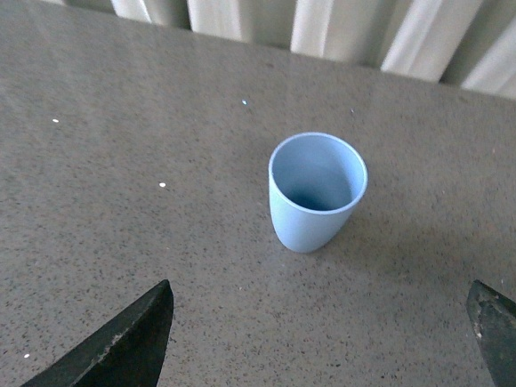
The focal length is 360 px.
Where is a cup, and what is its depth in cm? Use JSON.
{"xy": [317, 173], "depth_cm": 32.8}
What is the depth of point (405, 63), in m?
0.49
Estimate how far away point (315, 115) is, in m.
0.45
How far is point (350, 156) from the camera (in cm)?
29.3
